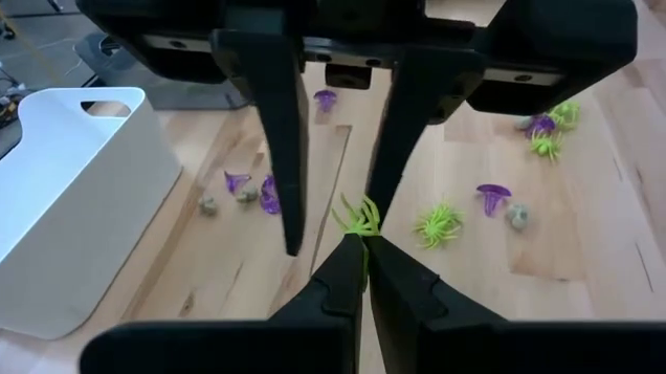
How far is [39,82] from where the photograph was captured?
251.3 centimetres

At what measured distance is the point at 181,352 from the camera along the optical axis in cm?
3.5

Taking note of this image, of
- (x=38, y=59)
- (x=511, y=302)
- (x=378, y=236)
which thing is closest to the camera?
(x=378, y=236)

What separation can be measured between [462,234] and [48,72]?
3395mm

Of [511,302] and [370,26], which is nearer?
[370,26]

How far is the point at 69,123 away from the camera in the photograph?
330mm

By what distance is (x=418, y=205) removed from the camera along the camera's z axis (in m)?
0.263

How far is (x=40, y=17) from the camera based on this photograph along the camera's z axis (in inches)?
136.56

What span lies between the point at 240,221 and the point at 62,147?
0.684 ft

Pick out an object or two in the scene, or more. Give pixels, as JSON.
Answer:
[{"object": "lime-green spider", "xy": [359, 217]}]

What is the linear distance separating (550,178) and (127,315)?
332mm

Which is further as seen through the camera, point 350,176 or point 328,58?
point 350,176

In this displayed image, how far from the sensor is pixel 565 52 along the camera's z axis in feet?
0.350

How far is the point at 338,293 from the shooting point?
6.7 cm

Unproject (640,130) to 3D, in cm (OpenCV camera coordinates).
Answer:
(25.2, -4.6, 27.5)

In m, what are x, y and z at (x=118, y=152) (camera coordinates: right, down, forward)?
(-0.162, -0.026, 0.255)

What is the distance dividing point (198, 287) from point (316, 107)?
21.4cm

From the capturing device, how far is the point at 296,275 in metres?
0.242
